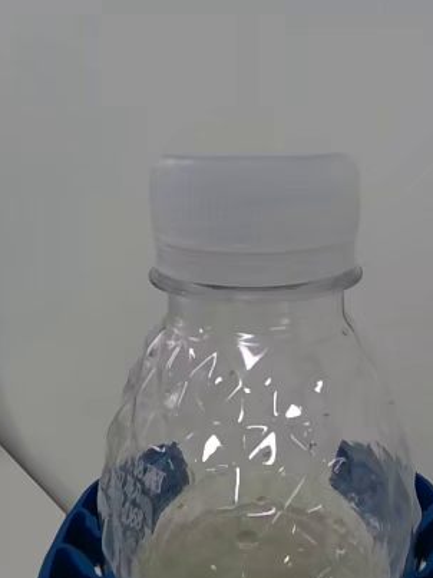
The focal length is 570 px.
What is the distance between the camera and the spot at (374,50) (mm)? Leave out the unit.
273
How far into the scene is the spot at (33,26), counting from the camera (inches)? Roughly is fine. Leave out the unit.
18
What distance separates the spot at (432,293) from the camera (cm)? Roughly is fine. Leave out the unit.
28
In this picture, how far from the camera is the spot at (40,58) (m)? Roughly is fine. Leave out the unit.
0.47
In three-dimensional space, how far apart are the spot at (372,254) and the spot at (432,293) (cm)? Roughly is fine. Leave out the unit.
4
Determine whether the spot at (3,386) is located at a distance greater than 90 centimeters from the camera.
No.
